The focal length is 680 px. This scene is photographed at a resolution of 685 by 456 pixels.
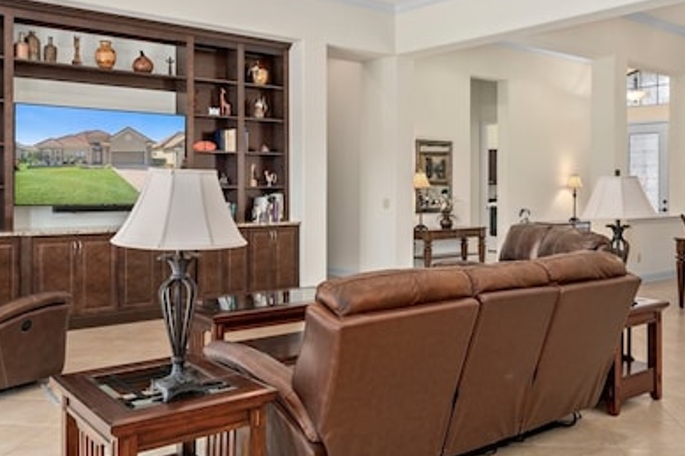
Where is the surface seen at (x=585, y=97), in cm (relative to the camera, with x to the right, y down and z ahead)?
(401, -215, 1098)

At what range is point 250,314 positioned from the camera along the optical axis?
399cm

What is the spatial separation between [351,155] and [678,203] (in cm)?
485

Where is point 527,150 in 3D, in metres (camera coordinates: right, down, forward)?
(2.78, -1.17, 10.06)

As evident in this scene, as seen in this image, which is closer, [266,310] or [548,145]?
[266,310]

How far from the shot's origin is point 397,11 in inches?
305

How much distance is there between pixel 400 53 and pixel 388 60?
0.65ft

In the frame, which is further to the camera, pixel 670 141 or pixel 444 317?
pixel 670 141

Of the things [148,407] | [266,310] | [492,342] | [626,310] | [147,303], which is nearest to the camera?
[148,407]

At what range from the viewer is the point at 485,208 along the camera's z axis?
10.4 m

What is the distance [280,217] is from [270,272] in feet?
2.01

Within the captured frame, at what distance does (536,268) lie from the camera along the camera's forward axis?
9.36ft

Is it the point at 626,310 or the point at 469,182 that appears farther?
the point at 469,182

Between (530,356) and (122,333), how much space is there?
3.97 meters

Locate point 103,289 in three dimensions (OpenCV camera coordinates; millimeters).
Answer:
(-2075, 532, 6006)

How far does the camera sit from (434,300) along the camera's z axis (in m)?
2.45

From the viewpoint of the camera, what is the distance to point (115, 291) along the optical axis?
6081 mm

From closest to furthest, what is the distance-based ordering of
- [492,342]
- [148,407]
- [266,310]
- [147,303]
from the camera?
[148,407]
[492,342]
[266,310]
[147,303]

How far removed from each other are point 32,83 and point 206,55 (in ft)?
5.78

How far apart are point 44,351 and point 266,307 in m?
1.40

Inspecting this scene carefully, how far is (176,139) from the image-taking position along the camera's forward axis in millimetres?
6697

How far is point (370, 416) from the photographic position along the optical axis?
2461mm

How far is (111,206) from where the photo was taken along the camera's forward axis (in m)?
6.44
